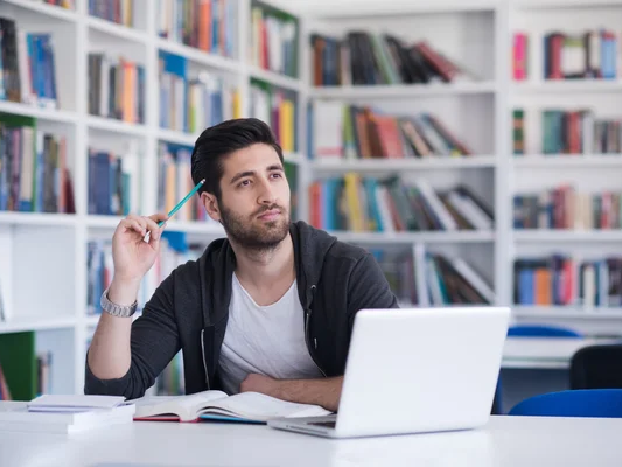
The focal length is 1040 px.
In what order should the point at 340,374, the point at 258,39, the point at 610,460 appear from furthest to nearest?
the point at 258,39
the point at 340,374
the point at 610,460

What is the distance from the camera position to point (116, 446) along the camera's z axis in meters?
1.51

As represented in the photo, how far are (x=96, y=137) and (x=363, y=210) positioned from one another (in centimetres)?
181

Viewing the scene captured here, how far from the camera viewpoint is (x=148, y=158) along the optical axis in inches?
167

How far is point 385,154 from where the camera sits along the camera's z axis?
555 cm

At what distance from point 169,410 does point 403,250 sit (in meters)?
4.05

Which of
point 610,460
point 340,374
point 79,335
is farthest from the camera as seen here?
point 79,335

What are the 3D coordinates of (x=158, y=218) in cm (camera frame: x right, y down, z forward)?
(-32, -3, 218)

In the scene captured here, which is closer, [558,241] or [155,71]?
[155,71]

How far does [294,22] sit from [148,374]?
12.1 ft

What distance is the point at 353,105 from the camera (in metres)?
5.63

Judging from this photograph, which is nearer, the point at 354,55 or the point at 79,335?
the point at 79,335

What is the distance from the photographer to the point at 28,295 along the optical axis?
380 centimetres

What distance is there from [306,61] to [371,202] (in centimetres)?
86

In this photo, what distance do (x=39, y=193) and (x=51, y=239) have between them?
0.22m

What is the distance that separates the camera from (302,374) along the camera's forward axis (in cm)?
228

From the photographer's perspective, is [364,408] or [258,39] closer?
[364,408]

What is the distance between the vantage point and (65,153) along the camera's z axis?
380cm

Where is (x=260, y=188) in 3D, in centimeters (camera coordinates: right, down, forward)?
(-11, -10, 228)

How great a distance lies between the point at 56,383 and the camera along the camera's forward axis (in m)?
3.86

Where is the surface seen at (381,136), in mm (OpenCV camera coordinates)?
(373, -519, 5547)

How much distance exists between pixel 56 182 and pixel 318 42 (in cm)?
233

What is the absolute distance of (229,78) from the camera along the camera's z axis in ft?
16.3
